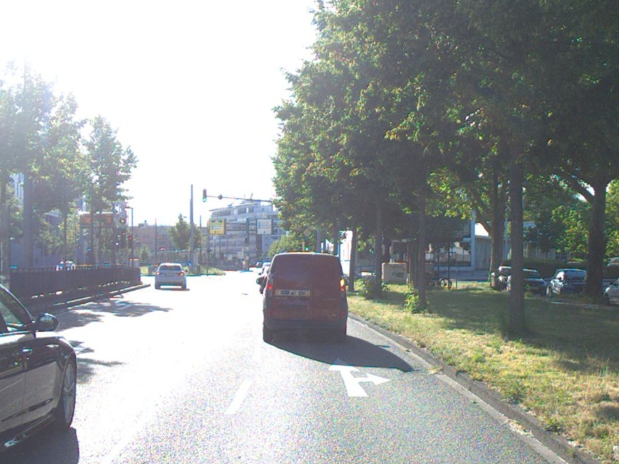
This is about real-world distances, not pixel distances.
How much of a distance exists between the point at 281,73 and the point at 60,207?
9810 mm

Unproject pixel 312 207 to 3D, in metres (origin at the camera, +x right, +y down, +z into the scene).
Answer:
(0.16, -1.17, 49.24)

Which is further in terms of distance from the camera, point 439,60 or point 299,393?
point 439,60

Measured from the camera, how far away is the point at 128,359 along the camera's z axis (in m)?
16.4

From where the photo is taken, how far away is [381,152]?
88.5ft

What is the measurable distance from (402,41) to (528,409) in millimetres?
8294

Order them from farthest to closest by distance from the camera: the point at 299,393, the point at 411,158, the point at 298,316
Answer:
the point at 411,158 > the point at 298,316 > the point at 299,393

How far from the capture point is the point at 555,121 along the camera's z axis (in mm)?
18962

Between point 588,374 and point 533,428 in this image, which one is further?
point 588,374

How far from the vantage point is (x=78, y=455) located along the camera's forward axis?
818 centimetres

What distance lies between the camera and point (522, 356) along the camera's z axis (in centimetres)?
1549

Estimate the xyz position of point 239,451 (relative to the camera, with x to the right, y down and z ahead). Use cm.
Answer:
(-61, 184, 852)

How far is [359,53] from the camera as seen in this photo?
1823 cm

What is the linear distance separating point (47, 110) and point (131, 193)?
21569 mm

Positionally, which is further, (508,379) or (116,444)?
(508,379)

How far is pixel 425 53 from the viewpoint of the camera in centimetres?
1804

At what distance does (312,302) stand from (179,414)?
883cm

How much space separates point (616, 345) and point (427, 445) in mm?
9201

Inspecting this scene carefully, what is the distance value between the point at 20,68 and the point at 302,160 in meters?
20.7

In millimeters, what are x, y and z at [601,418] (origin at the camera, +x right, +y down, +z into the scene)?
(2807, 1702, 9161)

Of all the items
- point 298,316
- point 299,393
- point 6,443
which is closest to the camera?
point 6,443

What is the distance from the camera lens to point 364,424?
393 inches

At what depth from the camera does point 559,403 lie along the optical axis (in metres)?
10.3
